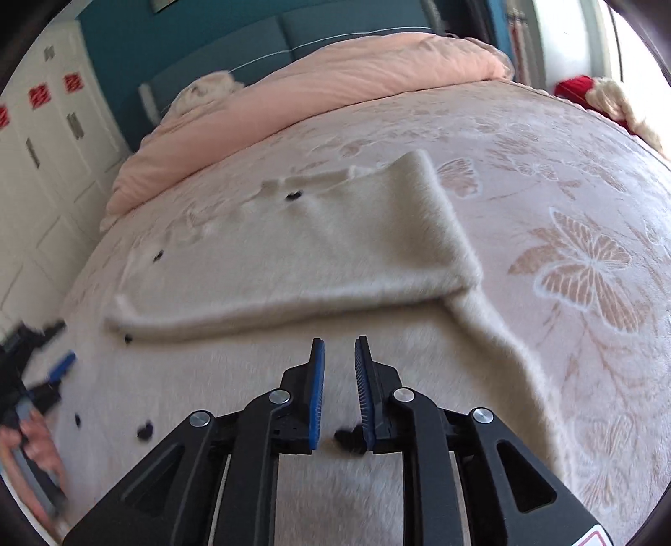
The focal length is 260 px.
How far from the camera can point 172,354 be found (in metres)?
0.186

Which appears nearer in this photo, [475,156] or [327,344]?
[327,344]

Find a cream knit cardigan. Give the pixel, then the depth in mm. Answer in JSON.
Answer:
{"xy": [294, 261], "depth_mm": 221}

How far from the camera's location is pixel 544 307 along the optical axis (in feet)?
0.429

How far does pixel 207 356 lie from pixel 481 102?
0.787 meters

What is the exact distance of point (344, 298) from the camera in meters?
0.158

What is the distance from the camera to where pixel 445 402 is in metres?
0.110

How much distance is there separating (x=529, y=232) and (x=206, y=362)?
281mm

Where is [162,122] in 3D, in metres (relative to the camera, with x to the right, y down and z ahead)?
(-0.935, -0.860, 0.970)

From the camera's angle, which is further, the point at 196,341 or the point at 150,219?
the point at 150,219

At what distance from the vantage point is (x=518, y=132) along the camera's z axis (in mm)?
323

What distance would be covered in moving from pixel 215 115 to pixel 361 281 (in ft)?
2.425

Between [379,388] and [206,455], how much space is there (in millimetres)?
59

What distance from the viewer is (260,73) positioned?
1071 mm

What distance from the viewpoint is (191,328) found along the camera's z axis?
18.6 centimetres

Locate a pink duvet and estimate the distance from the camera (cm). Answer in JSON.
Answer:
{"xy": [319, 84], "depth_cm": 61.9}

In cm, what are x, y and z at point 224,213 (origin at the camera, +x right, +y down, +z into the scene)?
(-16.5, -10.2, 34.8)

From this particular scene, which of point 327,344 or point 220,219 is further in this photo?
point 220,219

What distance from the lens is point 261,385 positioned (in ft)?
0.487
